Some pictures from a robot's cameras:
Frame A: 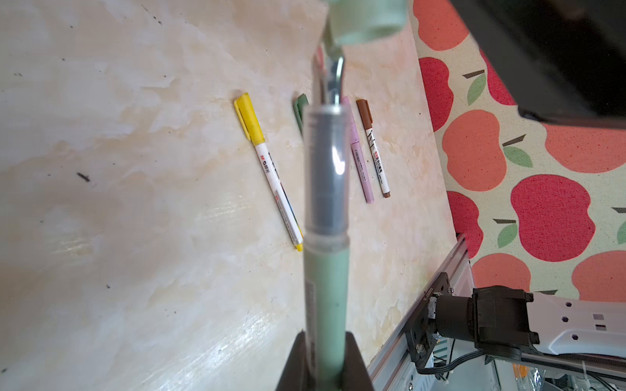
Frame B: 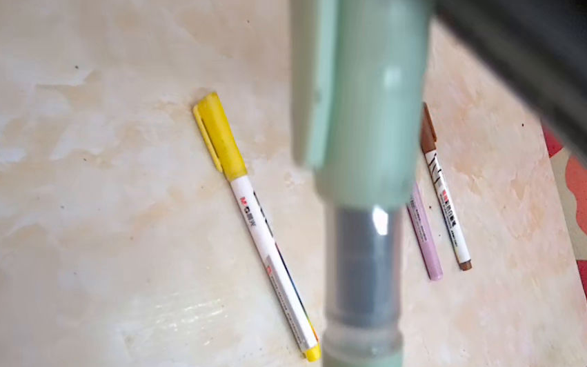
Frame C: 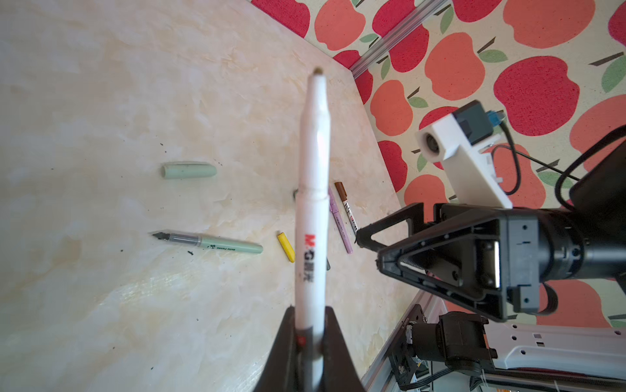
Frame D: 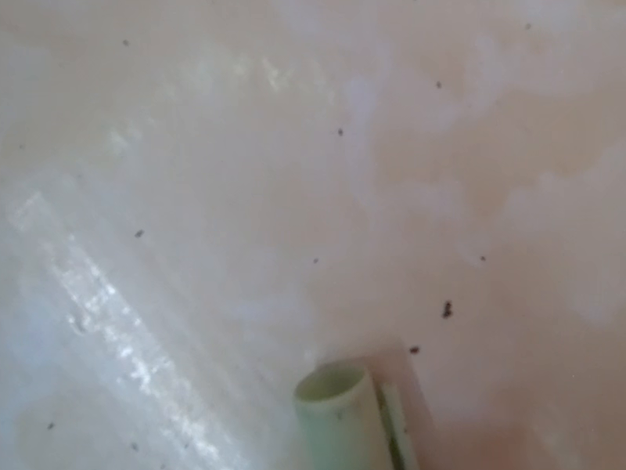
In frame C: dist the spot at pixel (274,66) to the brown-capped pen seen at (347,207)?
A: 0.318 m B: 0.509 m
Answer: A: 0.318 m
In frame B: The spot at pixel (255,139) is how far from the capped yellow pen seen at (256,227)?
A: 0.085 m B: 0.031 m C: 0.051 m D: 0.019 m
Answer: C: 0.051 m
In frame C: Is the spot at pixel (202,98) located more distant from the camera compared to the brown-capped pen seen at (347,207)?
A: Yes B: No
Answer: B: No
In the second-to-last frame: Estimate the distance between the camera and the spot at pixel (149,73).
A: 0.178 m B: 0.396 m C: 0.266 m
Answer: C: 0.266 m
